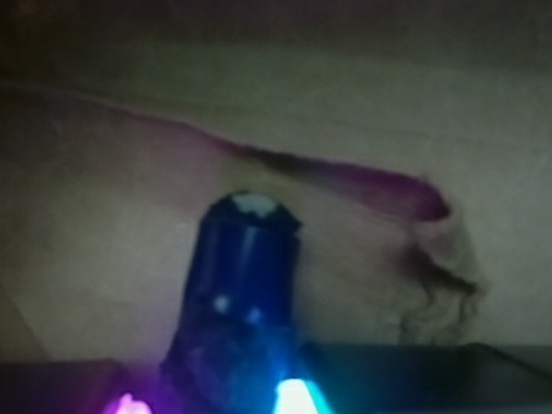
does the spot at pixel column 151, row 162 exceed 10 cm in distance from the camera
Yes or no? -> No.
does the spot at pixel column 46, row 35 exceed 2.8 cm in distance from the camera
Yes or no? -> Yes.
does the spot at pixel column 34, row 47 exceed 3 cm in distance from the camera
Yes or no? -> Yes.
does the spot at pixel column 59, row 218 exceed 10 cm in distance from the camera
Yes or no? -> No.
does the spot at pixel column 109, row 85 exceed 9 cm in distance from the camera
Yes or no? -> No.
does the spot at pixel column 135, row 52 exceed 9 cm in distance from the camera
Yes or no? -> No.
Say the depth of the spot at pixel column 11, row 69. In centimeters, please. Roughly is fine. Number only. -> 6
